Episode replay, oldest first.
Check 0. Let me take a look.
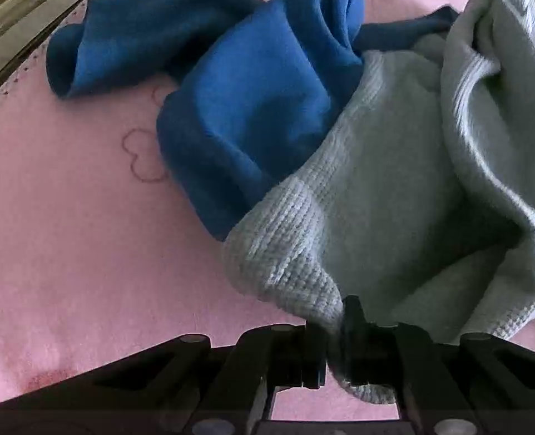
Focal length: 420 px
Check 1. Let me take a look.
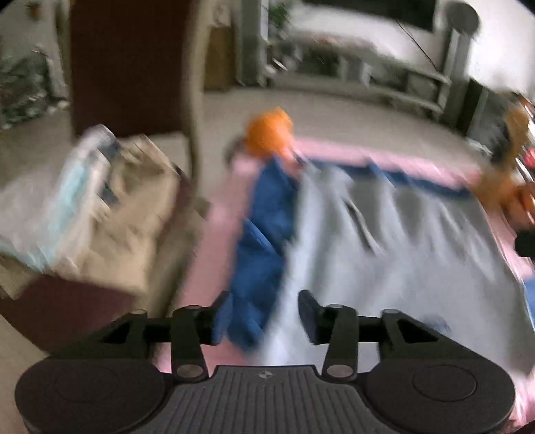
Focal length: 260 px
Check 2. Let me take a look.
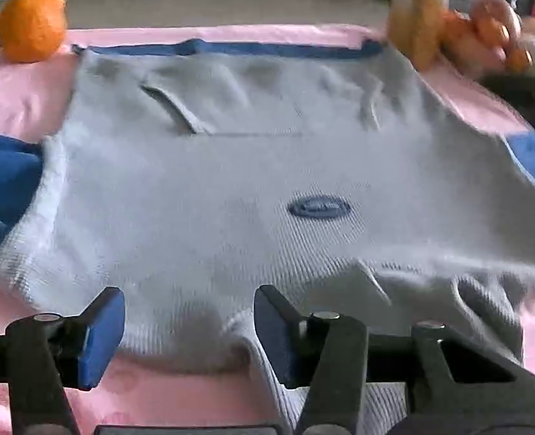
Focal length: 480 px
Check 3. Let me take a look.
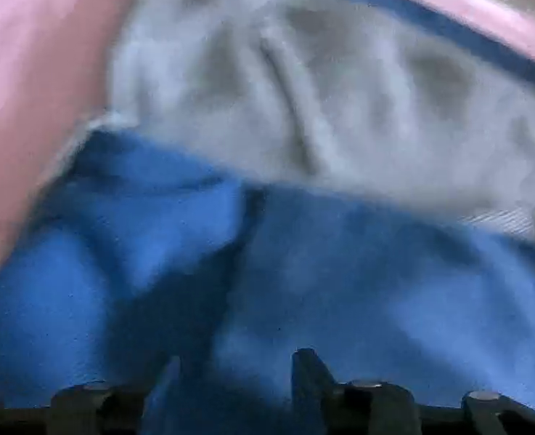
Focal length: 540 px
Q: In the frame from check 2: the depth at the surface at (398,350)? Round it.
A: About 4 inches.
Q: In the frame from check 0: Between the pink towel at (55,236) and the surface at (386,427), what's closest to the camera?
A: The surface at (386,427).
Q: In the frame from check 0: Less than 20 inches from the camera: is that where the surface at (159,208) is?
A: Yes.
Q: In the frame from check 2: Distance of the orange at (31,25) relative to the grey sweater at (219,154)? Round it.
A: About 13 inches.
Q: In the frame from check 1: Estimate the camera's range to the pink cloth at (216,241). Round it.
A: About 15 inches.
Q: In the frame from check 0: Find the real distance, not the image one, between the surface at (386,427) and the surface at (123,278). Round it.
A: About 6 inches.
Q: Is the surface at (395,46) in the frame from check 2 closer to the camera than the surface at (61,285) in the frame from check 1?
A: No.
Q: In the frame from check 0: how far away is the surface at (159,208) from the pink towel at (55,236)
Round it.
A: About 2 inches.
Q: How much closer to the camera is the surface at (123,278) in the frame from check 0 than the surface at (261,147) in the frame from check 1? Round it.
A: 13 inches.
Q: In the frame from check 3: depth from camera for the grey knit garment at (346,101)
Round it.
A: About 13 inches.
